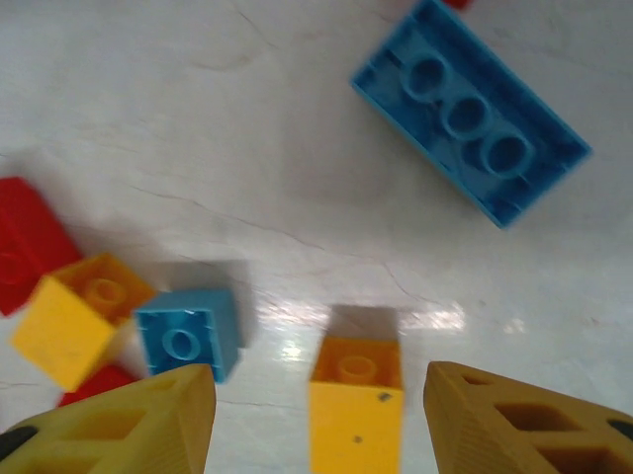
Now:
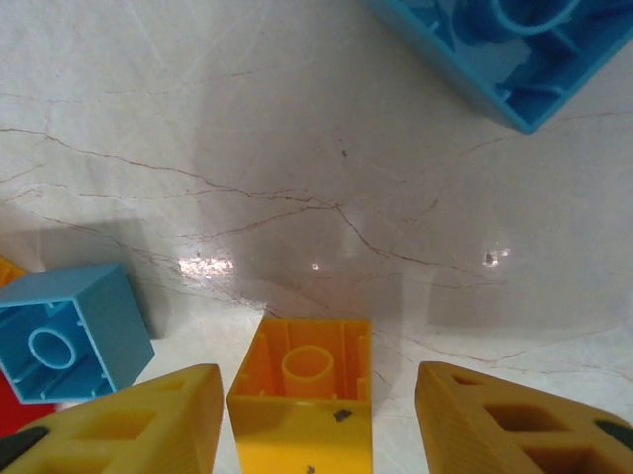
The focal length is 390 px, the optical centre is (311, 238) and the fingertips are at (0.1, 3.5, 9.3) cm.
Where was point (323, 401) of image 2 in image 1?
[371, 388]
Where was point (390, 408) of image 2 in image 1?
[409, 413]
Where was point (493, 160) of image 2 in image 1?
[487, 242]
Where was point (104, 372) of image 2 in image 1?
[218, 364]
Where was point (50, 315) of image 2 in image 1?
[185, 320]
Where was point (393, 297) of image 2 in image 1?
[417, 328]
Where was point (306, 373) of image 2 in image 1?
[356, 372]
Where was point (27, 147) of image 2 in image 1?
[179, 208]
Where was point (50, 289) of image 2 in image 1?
[187, 302]
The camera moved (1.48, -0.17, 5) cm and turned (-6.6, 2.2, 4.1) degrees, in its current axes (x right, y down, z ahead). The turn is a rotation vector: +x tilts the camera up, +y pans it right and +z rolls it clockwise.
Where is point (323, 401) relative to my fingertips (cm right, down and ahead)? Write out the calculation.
Match in image 1: (371, 388)
Lens distortion: small
Without the rotation = (371, 388) rotated by (6.6, -2.2, -4.1) degrees = (362, 334)
Parallax in y = 334 - 401 = -67 px
Pixels from centre = 334 - 238 = 96 px
Depth = (focal length * move down - pixels from centre * move ahead) / parallax = (390 * (-0.17) - 96 * 5) / (-67) = (-66.3 - 480) / (-67) = -546.3 / (-67) = 8.2 cm
Right of the camera = (x - centre x) * depth / focal length = (323 - 311) * 8.2 / 390 = 0.3 cm
Down from the camera = (y - centre y) * depth / focal length = (401 - 238) * 8.2 / 390 = 3.4 cm
Offset = (right, down, depth) - fingertips = (0.3, 3.4, 8.2) - (0.1, 3.5, 9.3) = (0.2, -0.1, -1.1) cm
Between the fingers? yes
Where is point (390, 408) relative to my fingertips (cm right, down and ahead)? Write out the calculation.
Match in image 1: (409, 413)
Lens distortion: small
Without the rotation = (409, 413) rotated by (6.6, -2.2, -4.1) degrees = (400, 354)
Parallax in y = 354 - 408 = -54 px
Pixels from centre = 354 - 238 = 116 px
Depth = (focal length * move down - pixels from centre * move ahead) / parallax = (390 * (-0.17) - 116 * 5) / (-54) = (-66.3 - 580) / (-54) = -646.3 / (-54) = 12.0 cm
Right of the camera = (x - centre x) * depth / focal length = (390 - 311) * 12.0 / 390 = 2.4 cm
Down from the camera = (y - centre y) * depth / focal length = (408 - 238) * 12.0 / 390 = 5.2 cm
Offset = (right, down, depth) - fingertips = (2.4, 5.2, 12.0) - (0.1, 3.5, 9.3) = (2.3, 1.7, 2.7) cm
Between the fingers? no
